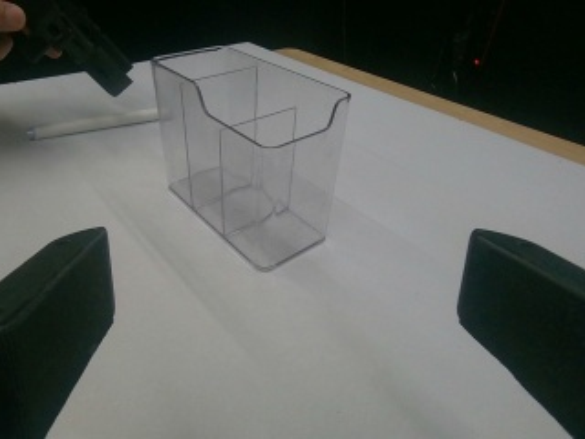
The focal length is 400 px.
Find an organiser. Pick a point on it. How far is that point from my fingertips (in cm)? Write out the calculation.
Where the fingertips would meet: at (272, 242), depth: about 11.2 cm
Organiser: at (256, 156), depth: about 20.3 cm
Ahead = object depth - fingertip depth = 20.3 - 11.2 = 9.1 cm
Right of the fingertips: about -0.1 cm
Down from the fingertips: about -3.9 cm
Straight-line distance = sqrt(ahead^2 + right^2 + down^2) = sqrt(9.1^2 + (-0.1)^2 + (-3.9)^2) = 9.9 cm
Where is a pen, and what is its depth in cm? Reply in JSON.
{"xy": [97, 121], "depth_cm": 40.7}
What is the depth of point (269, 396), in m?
0.18
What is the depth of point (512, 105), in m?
1.89
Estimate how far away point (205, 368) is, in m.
0.20
